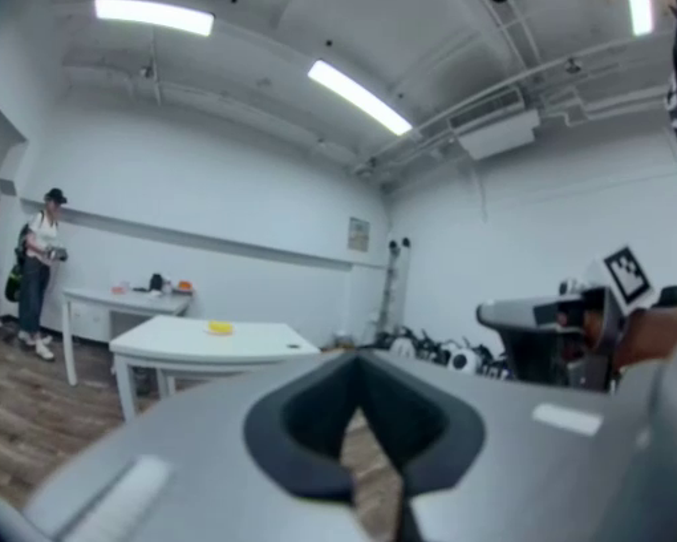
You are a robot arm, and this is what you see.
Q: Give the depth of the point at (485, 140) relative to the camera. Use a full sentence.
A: Measured from the camera, the point at (485, 140) is 174.0 cm away.
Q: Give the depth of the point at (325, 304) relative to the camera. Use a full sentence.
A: Measured from the camera, the point at (325, 304) is 308.6 cm away.
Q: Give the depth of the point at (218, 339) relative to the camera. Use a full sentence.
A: Measured from the camera, the point at (218, 339) is 82.2 cm away.
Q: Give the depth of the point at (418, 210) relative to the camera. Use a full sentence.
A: Measured from the camera, the point at (418, 210) is 313.3 cm away.
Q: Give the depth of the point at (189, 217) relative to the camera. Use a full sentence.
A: Measured from the camera, the point at (189, 217) is 201.2 cm away.
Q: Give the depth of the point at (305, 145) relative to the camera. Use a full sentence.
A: Measured from the camera, the point at (305, 145) is 269.4 cm away.
